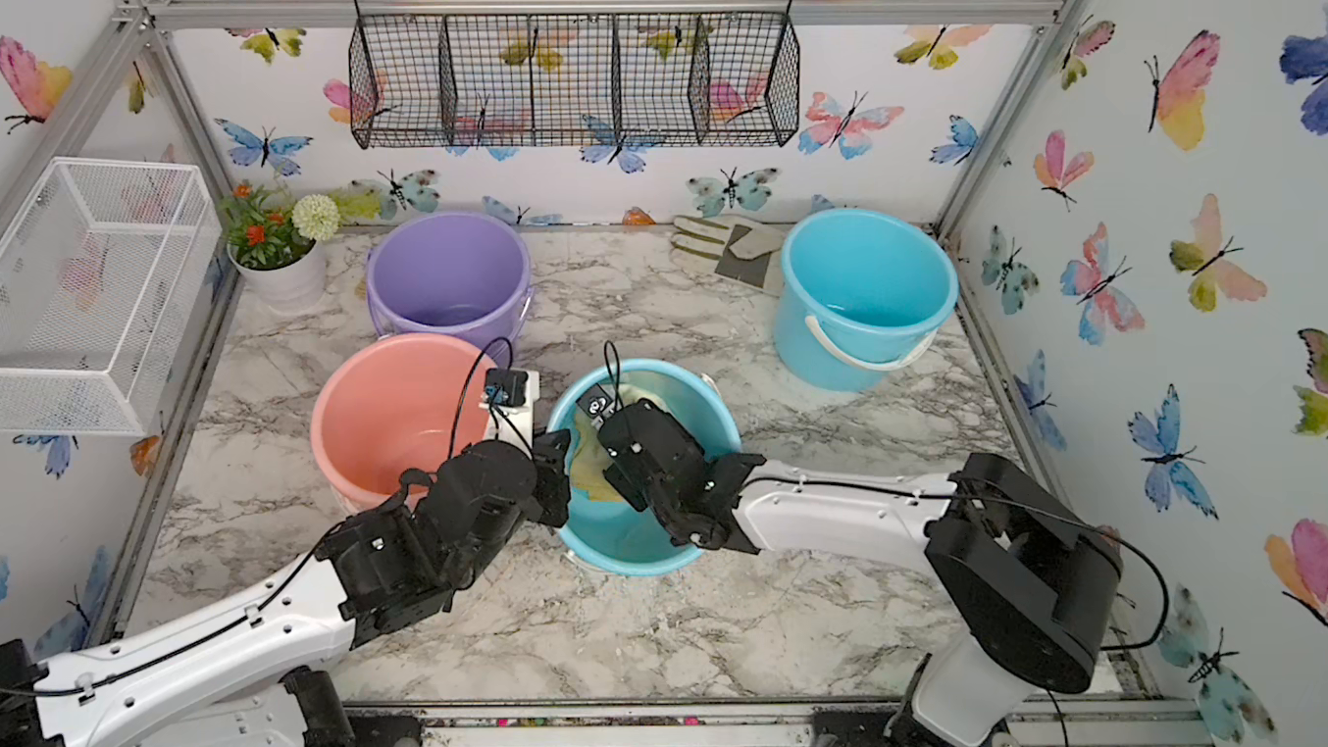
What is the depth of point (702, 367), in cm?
106.5
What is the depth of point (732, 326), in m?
1.110
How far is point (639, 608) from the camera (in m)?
0.853
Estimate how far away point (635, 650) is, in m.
0.825
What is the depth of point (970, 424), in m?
1.006
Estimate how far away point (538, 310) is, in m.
1.137
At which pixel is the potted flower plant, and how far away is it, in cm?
(274, 245), 102.0 cm
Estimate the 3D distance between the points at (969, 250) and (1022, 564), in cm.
87.3
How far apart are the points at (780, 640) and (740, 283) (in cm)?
52.3
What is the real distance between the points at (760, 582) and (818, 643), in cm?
8.6
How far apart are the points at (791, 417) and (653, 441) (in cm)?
41.0
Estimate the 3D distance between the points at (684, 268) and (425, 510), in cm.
72.0
